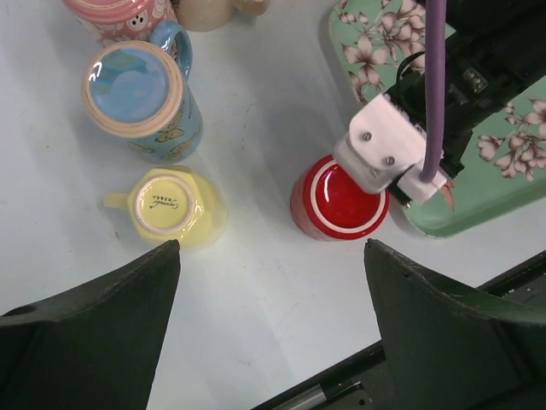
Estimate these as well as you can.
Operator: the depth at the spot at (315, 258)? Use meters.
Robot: 0.382
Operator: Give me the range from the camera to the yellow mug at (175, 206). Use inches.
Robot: 10.6
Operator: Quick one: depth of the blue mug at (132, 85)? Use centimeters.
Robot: 27.0
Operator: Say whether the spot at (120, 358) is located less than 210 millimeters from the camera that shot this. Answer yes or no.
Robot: Yes.
